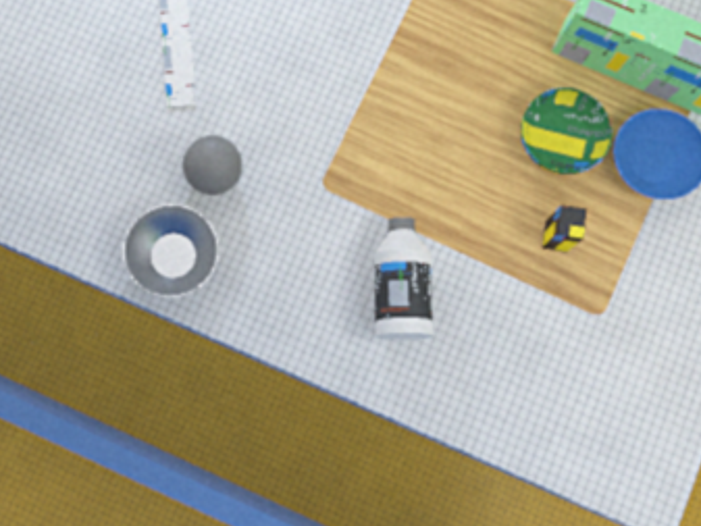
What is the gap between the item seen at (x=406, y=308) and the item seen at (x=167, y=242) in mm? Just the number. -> 169
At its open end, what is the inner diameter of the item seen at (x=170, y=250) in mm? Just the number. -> 101
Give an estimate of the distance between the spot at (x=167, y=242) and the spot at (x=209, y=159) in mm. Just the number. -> 112
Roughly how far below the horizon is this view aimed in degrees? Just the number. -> 78
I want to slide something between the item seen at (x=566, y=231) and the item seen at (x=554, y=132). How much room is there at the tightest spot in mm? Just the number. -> 48
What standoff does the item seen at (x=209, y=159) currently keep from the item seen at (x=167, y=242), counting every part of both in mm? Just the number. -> 20
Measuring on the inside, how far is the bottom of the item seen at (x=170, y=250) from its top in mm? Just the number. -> 28
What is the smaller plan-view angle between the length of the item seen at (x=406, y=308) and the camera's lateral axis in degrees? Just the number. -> 89
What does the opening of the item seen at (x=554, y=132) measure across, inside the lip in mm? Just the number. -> 98
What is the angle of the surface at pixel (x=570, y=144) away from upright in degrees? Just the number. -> 90
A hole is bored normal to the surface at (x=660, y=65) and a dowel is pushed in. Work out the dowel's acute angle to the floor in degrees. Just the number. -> 0
